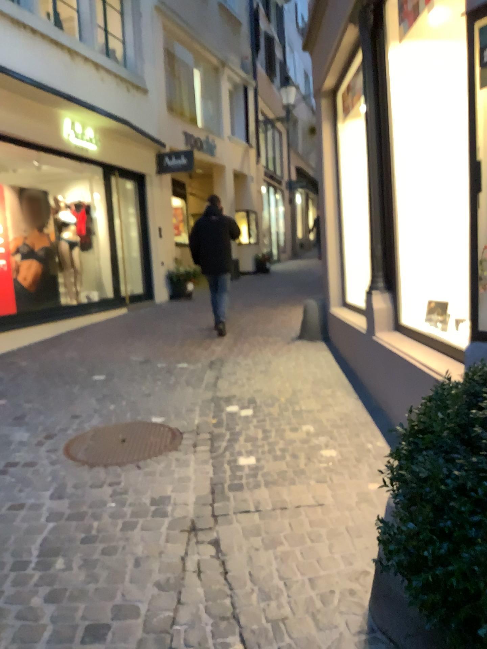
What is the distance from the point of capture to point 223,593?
1.98 m

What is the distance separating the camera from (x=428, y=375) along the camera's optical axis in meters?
2.83

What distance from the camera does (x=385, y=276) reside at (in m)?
3.77

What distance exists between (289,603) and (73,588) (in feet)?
2.62

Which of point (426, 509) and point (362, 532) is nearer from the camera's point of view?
point (426, 509)

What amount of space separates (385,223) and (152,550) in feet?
8.42

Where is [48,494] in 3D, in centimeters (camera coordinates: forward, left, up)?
(277, 99, -90)

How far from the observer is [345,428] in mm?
3443

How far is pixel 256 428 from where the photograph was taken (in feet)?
11.8

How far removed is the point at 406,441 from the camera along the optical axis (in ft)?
3.62

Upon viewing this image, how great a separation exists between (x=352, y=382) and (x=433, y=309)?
1043 millimetres

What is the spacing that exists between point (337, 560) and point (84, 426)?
219cm

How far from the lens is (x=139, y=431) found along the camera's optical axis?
361 centimetres

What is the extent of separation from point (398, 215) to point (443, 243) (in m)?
0.36

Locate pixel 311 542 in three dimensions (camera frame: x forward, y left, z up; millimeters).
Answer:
(2229, -285, -924)

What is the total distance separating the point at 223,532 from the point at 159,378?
2.58 m

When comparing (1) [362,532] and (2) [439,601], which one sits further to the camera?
(1) [362,532]

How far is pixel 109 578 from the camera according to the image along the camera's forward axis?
2074 mm

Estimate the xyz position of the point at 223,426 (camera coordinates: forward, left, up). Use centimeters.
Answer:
(368, 13, -73)

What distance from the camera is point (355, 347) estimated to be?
447 cm
